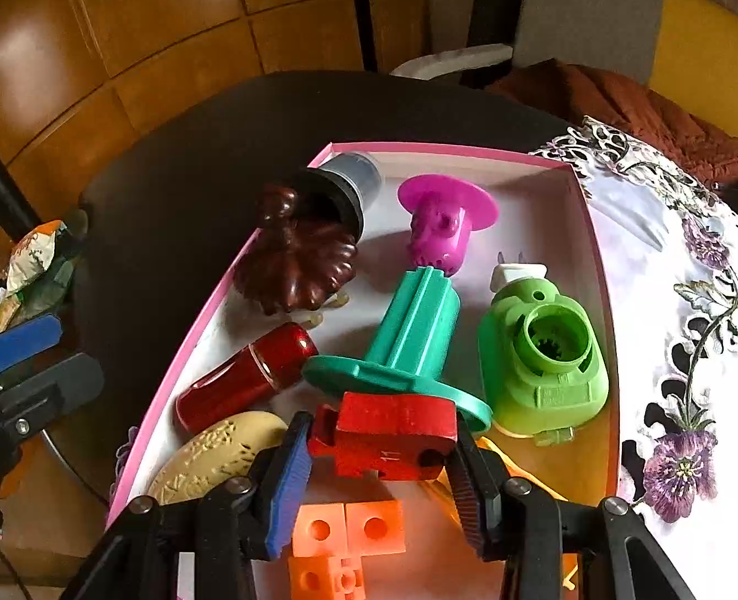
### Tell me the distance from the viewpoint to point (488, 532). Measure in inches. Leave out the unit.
2.4

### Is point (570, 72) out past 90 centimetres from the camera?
No

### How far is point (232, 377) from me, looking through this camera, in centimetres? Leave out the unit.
13.7

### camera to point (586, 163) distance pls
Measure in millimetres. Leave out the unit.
248

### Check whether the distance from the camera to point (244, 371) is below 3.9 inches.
No

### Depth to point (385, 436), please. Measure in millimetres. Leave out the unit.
93

